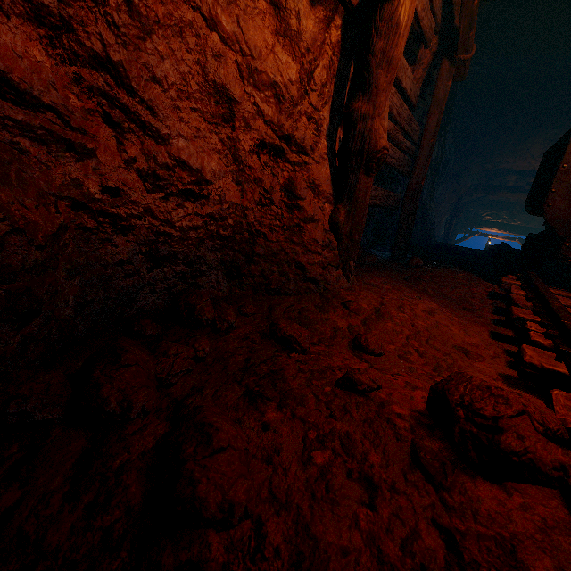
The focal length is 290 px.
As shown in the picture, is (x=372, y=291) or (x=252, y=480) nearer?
(x=252, y=480)

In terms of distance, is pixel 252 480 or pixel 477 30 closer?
pixel 252 480

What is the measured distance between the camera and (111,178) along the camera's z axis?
1.51m

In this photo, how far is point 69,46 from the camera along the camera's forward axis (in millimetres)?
1176

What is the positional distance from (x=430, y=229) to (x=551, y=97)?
14.6 feet

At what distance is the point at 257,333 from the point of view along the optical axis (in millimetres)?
1733

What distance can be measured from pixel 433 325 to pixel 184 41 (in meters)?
2.39

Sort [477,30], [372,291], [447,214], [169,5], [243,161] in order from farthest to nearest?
1. [447,214]
2. [477,30]
3. [372,291]
4. [243,161]
5. [169,5]

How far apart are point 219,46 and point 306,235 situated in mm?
1342

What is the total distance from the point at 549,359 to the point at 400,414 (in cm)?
91

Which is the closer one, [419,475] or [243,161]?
[419,475]

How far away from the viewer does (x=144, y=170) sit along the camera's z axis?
5.34ft

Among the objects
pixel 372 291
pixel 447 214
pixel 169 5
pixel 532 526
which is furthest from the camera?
pixel 447 214

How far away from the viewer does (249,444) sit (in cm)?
86

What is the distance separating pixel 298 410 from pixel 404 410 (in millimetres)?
407

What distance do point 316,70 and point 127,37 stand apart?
4.28 ft

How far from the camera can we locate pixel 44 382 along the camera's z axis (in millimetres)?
978

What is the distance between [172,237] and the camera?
186 centimetres

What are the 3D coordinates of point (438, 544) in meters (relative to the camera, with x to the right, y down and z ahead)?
(0.33, 0.56, 0.62)

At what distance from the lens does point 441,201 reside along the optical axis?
1088cm

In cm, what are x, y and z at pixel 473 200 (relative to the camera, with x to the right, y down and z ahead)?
(869, -394, 1321)

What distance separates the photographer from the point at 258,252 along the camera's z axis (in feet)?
7.65

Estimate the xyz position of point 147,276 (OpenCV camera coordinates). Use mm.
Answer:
(-869, -59, 1801)
